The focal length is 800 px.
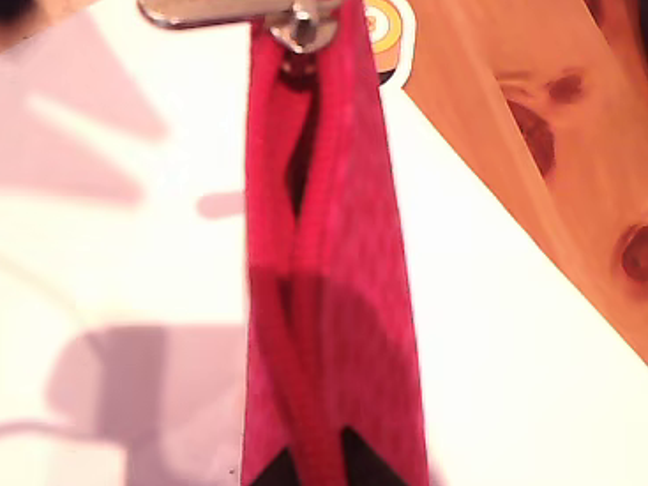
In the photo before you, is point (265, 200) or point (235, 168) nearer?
point (265, 200)

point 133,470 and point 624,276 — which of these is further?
point 624,276

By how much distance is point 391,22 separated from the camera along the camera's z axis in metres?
0.308

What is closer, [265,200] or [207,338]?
[265,200]

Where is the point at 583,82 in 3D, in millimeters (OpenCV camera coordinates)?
(96, -59, 302)

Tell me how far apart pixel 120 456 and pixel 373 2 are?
0.190 metres

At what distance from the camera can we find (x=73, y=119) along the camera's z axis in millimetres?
283

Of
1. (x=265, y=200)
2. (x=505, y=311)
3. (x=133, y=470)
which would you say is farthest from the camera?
(x=505, y=311)

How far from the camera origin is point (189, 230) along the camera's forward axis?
10.56 inches

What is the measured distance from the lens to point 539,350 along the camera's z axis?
0.849 feet

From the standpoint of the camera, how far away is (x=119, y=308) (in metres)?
0.256

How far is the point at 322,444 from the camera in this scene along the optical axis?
0.332ft

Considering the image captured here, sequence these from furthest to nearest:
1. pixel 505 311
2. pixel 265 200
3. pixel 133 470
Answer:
pixel 505 311 > pixel 133 470 > pixel 265 200

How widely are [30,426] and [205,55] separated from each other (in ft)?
0.472

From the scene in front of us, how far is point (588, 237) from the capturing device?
0.276 meters

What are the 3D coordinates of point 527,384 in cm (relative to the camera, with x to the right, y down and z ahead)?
(6.5, 4.5, 25.4)

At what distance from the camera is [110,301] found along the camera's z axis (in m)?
0.257

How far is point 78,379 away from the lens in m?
0.246

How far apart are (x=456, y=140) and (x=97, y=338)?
0.465ft

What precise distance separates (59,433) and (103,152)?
97 mm

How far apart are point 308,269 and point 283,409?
0.021 meters

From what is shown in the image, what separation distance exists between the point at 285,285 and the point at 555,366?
6.70 inches

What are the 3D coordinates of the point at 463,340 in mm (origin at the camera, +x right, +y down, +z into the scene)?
(45, 32, 259)
